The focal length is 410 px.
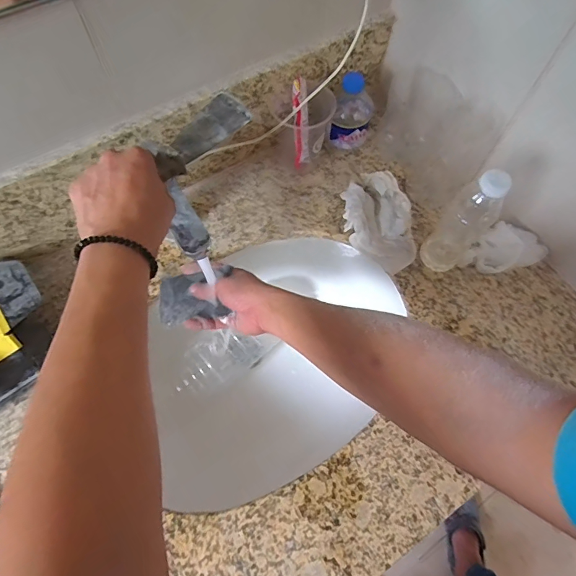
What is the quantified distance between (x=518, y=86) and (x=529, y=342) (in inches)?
13.25

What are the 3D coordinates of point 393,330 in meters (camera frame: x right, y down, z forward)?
(0.090, 0.036, 0.351)

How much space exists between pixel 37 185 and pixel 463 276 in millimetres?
587

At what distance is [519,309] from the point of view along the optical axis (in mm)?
588

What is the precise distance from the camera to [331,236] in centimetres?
64.4

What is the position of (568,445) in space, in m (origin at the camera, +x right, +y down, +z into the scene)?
(0.155, 0.087, 0.227)

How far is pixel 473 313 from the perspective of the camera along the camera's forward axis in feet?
1.922

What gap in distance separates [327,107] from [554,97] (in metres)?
0.285

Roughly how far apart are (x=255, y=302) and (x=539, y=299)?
0.416 meters

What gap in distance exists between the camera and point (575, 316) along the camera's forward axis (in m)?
0.583

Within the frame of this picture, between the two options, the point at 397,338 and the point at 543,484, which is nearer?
the point at 543,484

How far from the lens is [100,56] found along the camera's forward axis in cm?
44.9

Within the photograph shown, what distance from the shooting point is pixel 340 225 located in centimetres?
64.3

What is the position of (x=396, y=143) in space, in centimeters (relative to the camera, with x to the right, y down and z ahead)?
(19.0, -25.3, 71.6)

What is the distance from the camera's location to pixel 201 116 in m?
0.435

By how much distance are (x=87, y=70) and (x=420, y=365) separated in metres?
0.463

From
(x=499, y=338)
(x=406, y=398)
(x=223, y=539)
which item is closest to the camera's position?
(x=406, y=398)

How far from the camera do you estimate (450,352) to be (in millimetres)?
310

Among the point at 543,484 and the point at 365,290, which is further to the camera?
the point at 365,290

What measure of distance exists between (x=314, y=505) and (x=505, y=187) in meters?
0.419

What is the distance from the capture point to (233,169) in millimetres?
675

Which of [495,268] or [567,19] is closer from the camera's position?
[567,19]

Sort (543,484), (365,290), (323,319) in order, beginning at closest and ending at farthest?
1. (543,484)
2. (323,319)
3. (365,290)
